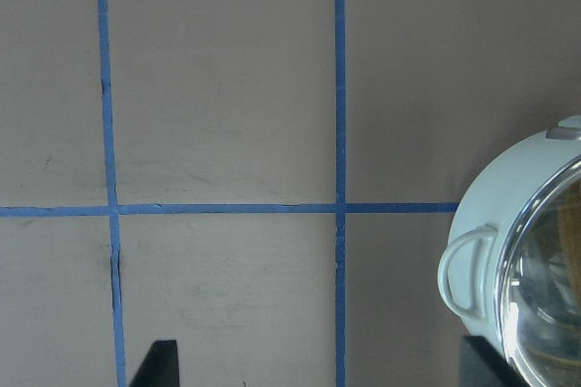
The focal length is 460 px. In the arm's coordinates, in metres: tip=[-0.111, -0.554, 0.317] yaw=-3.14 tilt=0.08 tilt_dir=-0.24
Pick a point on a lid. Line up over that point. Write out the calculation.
Lid: pixel (545, 298)
Where the gripper would land: (315, 212)
Error right in the image ≈ 0.212 m
Error up in the image ≈ -0.072 m
Image right, in the arm's axes = (cos(yaw), sin(yaw)) = (cos(-3.14), sin(-3.14)) = (-1.000, -0.002)
Image up, in the arm's axes = (-sin(yaw), cos(yaw)) = (0.002, -1.000)
Move = error right * image right + error up * image up = 0.212 * (-1.000, -0.002) + (-0.072) * (0.002, -1.000) = (-0.212, 0.072) m
Target = tip + move = (-0.111, -0.554) + (-0.212, 0.072) = (-0.323, -0.482) m
Distance to move = sqrt((-0.212)^2 + 0.072^2) = 0.224 m
Lined up to begin with (within 0.02 m)? 0.224 >= 0.02, so no
